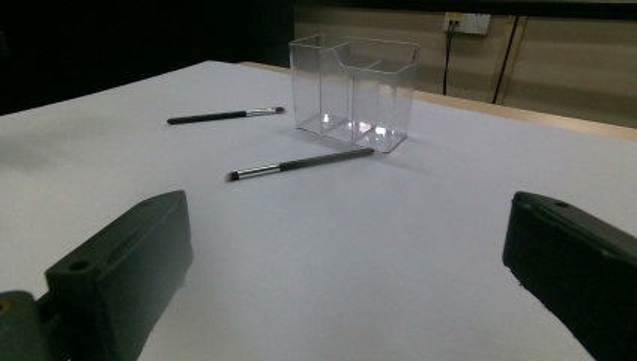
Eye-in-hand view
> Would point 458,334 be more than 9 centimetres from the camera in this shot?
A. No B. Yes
B. Yes
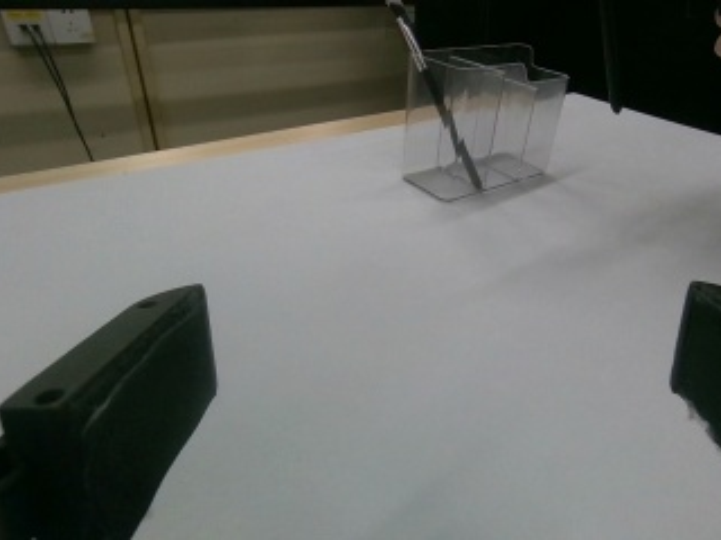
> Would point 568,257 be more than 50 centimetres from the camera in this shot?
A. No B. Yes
A. No
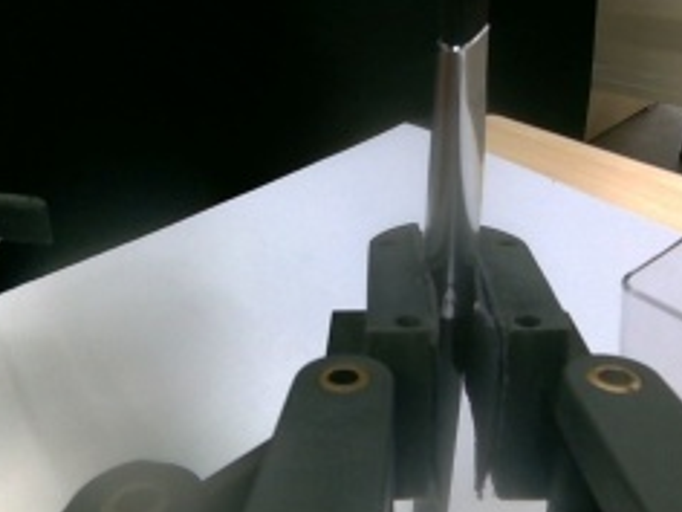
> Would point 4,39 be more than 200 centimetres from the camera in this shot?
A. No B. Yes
A. No
